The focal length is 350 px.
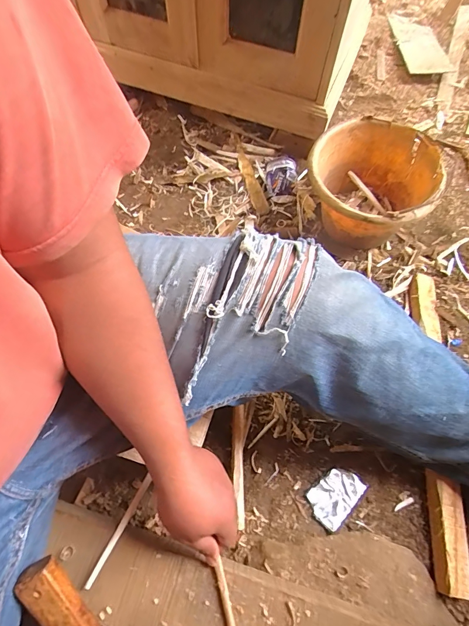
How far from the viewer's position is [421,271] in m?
0.70

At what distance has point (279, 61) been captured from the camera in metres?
0.70

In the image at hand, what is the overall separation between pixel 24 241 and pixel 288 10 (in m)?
0.75

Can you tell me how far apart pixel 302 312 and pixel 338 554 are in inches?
13.06

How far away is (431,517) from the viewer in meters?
0.49

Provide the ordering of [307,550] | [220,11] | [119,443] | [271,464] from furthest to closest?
[220,11] → [271,464] → [307,550] → [119,443]

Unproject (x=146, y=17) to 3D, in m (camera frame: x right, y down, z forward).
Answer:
(-0.187, -0.629, 0.738)

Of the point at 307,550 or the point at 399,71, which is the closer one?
the point at 307,550

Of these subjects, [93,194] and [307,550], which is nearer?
[93,194]

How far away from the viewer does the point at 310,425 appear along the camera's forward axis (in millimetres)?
591

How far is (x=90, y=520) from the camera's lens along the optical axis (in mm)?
441

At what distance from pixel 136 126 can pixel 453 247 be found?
707mm

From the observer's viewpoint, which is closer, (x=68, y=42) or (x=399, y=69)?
(x=68, y=42)

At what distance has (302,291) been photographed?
378 millimetres

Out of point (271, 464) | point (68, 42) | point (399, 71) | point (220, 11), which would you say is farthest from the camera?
point (399, 71)

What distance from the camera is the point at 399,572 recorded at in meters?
0.45

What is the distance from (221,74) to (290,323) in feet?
2.25

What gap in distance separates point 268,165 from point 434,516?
2.448 feet

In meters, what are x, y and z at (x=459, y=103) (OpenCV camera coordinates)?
(0.632, -0.588, 0.975)

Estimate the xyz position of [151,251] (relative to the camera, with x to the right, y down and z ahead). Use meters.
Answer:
(-0.094, -0.070, 0.394)

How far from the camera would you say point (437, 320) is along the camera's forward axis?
65.6 cm

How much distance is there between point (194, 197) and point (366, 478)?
669 millimetres

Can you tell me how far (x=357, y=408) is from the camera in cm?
42.9
